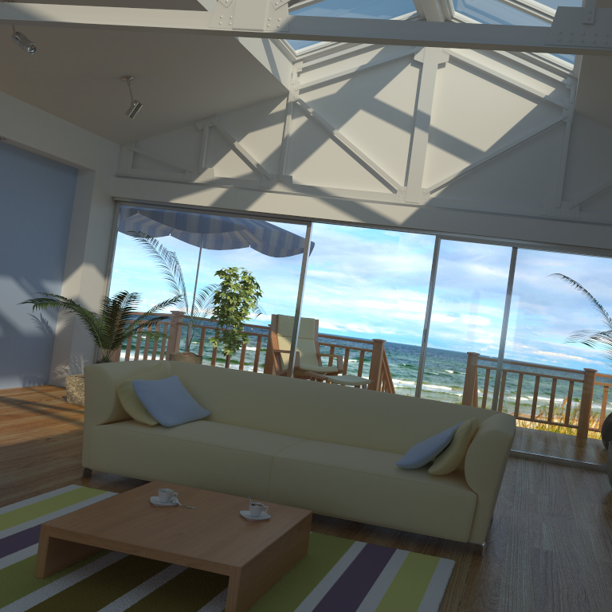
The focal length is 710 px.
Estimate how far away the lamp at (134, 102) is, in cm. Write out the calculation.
Endpoints: (130, 75), (134, 118)
Physical size ≈ 37.1 cm
Apparent size = √((134 − 130)² + (118 − 75)²) = 43 px
Distance from the camera = focal length × physical size / apparent size = 710 × 37.1 / 43 = 612.6 cm
